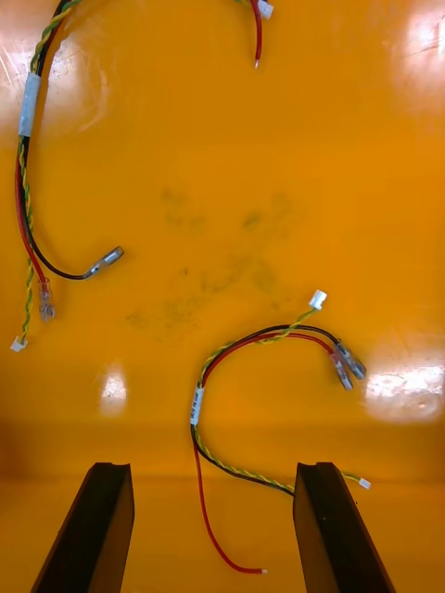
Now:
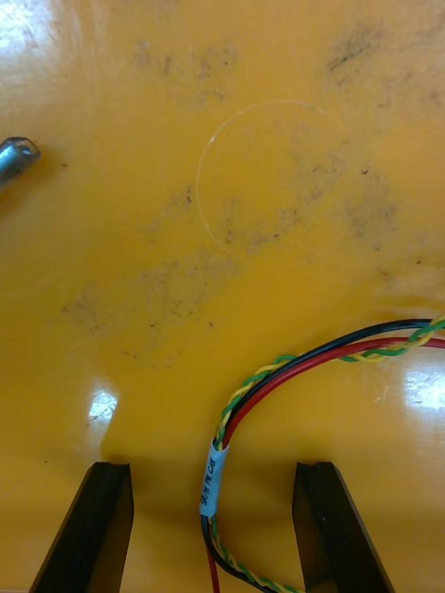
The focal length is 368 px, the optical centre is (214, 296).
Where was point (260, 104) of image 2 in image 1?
[215, 236]
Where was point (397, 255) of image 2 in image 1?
[277, 295]
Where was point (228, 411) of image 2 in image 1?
[204, 368]
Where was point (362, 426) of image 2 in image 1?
[270, 376]
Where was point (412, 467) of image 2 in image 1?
[297, 397]
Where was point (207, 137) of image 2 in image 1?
[193, 248]
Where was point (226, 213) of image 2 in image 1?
[202, 278]
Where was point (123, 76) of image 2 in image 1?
[159, 224]
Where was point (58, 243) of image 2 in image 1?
[126, 289]
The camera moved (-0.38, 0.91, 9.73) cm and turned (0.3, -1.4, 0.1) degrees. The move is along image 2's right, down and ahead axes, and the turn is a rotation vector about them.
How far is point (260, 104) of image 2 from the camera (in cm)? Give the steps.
Match in image 1: (215, 236)
Lens distortion: small
With the camera's turn undone = (215, 236) rotated by (-0.3, 1.4, -0.1) degrees = (224, 238)
Disparity in y = 238 - 104 = 134 px
Pixels from centre = 238 - 296 = -58 px
Depth = (focal length · move down - pixels from centre · move ahead) / disparity = (368 · 0.91 - (-58) · 9.73) / 134 = (334.88 - (-564.34)) / 134 = 899.22 / 134 = 6.7 cm
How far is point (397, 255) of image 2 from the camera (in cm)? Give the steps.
Match in image 1: (277, 295)
Lens distortion: small
With the camera's turn undone = (277, 295) rotated by (-0.3, 1.4, -0.1) degrees = (286, 297)
Disparity in x = 286 - 397 = -111 px
Pixels from centre = 286 - 214 = 72 px
Depth = (focal length · move right - pixels from centre · move ahead) / disparity = (368 · (-0.38) - 72 · 9.73) / (-111) = (-139.84 - 700.56) / (-111) = -840.4 / (-111) = 7.6 cm
